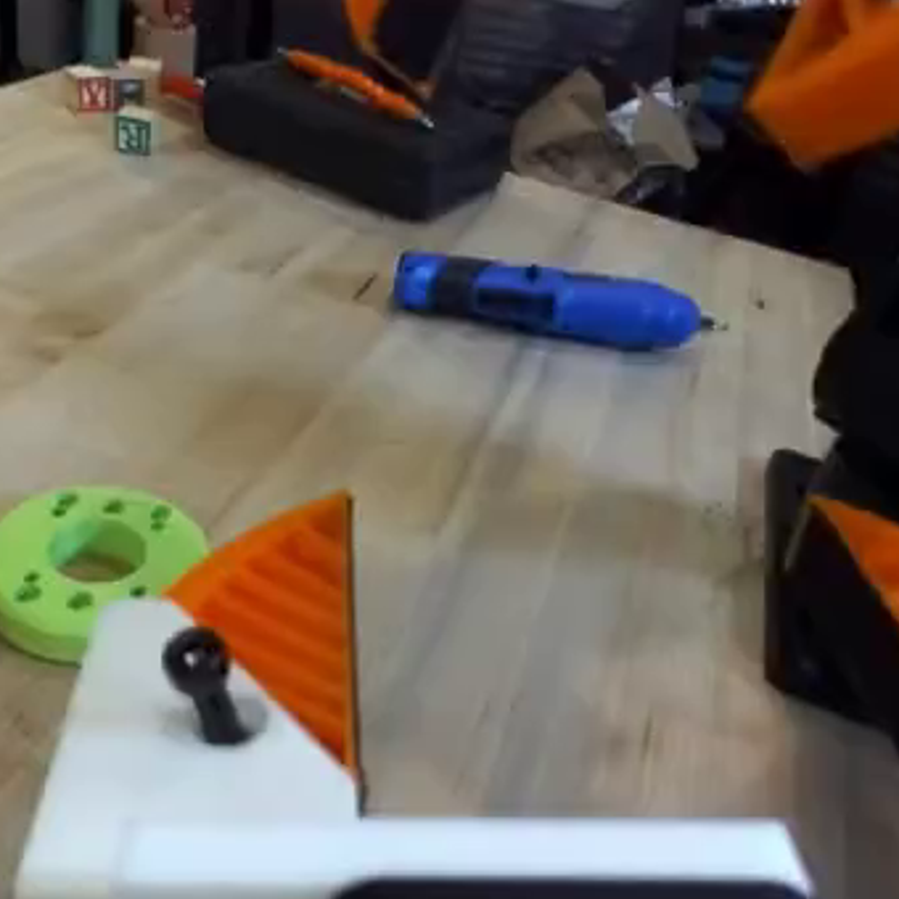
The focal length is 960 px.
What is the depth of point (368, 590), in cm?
42.3
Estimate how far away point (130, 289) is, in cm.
61.5
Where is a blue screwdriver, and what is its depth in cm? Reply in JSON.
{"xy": [630, 313], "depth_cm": 64.0}
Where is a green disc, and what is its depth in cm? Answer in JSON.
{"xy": [88, 548], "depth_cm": 40.8}
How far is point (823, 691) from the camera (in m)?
0.41
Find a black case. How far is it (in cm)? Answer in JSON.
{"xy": [405, 167], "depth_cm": 77.2}
